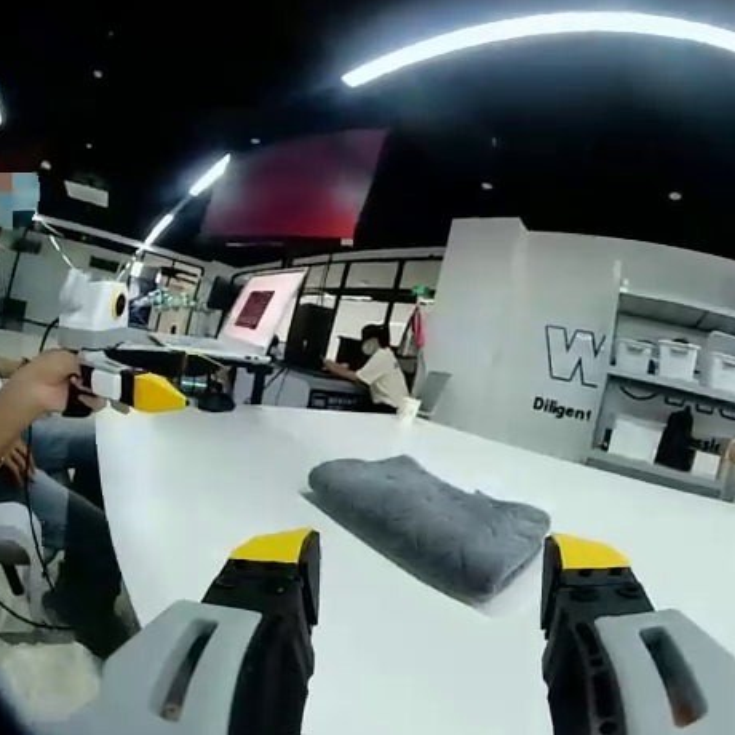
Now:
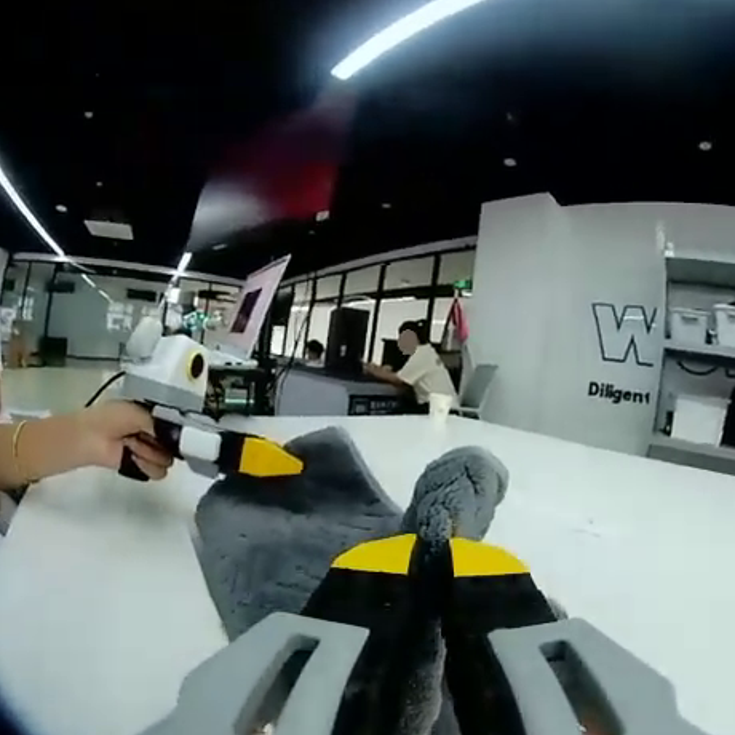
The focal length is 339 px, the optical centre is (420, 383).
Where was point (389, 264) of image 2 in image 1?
[351, 264]
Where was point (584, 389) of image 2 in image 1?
[529, 403]
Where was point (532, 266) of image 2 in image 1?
[493, 284]
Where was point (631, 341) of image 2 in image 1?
[579, 363]
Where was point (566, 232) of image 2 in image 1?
[529, 257]
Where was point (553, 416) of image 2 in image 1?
[498, 425]
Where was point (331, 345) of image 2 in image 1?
[293, 339]
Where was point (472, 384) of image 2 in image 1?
[425, 389]
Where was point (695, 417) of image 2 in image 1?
[632, 437]
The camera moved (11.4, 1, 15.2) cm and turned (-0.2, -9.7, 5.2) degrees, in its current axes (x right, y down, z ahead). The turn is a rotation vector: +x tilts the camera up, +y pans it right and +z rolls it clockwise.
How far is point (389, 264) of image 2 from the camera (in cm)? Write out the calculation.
In image 1: (351, 264)
Lens distortion: too large to triangulate
Estimated depth: about 475.3 cm
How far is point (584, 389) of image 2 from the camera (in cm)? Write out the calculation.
In image 1: (529, 403)
Lens distortion: too large to triangulate
Estimated depth: about 248.2 cm
